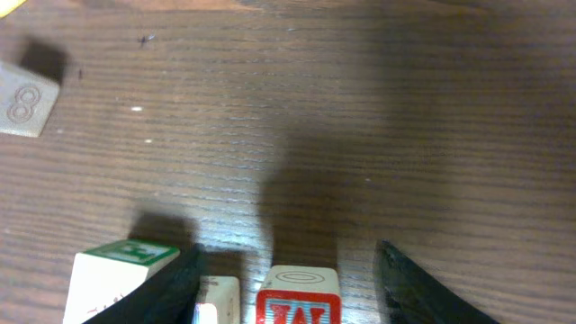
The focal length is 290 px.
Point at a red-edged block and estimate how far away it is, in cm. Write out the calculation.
Location: (299, 293)
Edges: (257, 294), (338, 294)
Size in the image = 338 − 257 = 81 px
Physical size ≈ 2.8 cm
Distance from the camera = focal length × physical size / size in the image = 290 × 2.8 / 81 = 10.0 cm
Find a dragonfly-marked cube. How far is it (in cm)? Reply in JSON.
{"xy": [114, 266], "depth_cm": 11.0}
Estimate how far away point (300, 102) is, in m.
0.136
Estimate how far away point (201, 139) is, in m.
0.141
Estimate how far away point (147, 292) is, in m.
0.063
